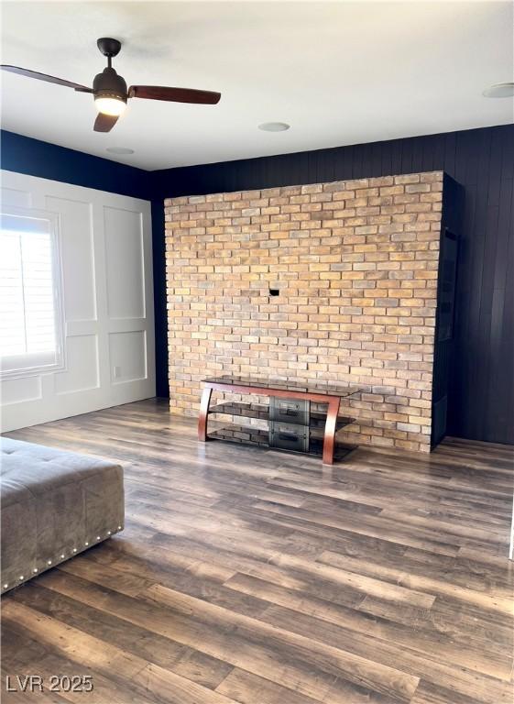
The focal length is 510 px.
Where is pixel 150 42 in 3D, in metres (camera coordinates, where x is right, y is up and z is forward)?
(-0.59, 1.71, 2.80)

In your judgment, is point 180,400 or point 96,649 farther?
point 180,400

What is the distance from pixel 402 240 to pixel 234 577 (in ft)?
9.49

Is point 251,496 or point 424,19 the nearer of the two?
point 424,19

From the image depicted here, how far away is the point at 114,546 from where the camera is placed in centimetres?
259

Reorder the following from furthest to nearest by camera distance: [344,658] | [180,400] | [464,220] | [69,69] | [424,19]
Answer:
[180,400], [464,220], [69,69], [424,19], [344,658]

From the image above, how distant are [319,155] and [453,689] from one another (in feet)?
14.7

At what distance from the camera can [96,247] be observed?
5.40 m

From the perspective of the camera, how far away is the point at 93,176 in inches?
211

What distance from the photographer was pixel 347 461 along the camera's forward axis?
3.93 meters

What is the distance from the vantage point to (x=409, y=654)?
1811 mm

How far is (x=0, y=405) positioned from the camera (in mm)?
4590

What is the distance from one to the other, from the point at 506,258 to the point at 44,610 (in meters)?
4.12

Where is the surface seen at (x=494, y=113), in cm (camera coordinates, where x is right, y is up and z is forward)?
(179, 180, 383)

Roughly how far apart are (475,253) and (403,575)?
3.03 meters

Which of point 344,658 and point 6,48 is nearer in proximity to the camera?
point 344,658

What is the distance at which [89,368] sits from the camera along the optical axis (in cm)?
543

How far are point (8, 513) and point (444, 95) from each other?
3663mm

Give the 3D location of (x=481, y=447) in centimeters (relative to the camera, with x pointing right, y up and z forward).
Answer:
(188, -80, 426)

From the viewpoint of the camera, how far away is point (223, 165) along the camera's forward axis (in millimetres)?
5516

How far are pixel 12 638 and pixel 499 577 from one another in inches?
81.0

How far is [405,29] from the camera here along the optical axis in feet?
8.61

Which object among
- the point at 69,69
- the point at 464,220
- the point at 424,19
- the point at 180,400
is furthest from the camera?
the point at 180,400
